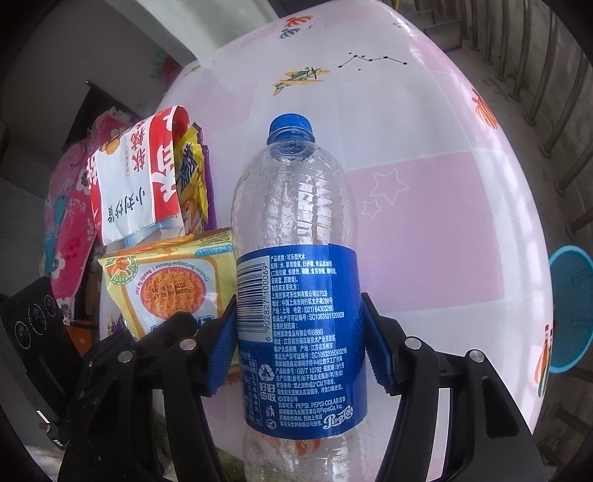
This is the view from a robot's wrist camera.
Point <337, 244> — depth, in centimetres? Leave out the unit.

8.8

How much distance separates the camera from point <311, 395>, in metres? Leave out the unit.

0.068

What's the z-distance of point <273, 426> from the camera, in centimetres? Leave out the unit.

6.5

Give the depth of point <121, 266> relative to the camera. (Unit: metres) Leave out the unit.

0.097

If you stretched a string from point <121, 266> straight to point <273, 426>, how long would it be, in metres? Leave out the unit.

0.111

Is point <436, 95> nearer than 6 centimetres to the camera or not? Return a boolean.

False

